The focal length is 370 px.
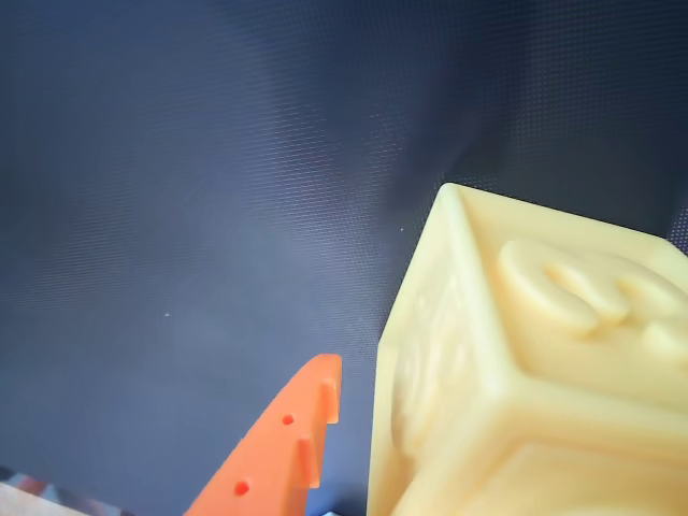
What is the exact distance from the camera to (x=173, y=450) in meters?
0.263

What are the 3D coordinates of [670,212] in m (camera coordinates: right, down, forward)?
(0.127, -0.020, 0.143)

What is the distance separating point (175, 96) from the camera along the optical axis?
0.469 feet

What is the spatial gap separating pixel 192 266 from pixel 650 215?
0.197 m

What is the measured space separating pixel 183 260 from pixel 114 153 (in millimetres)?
54

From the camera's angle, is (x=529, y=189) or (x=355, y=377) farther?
(x=355, y=377)

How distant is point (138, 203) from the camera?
168 millimetres

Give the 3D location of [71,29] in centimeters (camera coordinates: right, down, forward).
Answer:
(-9.9, -8.6, 13.5)

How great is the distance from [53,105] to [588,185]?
21.4 cm

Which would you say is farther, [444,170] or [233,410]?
[233,410]

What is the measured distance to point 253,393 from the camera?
225 millimetres

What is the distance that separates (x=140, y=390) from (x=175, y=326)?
0.065 m

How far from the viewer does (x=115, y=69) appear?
140mm

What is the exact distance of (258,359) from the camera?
21.0cm

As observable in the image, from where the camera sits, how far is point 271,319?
0.193m

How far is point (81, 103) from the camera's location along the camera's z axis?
148 mm

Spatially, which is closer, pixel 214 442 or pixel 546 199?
pixel 546 199

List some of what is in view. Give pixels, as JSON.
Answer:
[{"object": "block", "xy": [516, 376]}]
